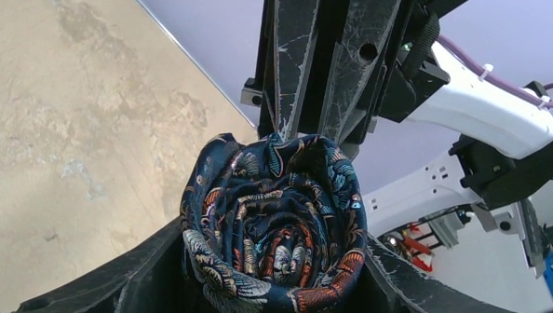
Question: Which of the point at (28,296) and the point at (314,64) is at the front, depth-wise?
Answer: the point at (314,64)

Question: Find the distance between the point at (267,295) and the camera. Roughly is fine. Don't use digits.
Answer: nine centimetres

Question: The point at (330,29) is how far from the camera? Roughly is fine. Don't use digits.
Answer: nineteen centimetres

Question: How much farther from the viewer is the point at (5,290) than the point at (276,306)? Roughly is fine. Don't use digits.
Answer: twenty-seven centimetres

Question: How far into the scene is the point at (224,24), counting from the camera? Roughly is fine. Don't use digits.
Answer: seventy-six centimetres

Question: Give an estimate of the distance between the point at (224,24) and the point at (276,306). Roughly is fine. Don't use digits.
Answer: seventy-three centimetres

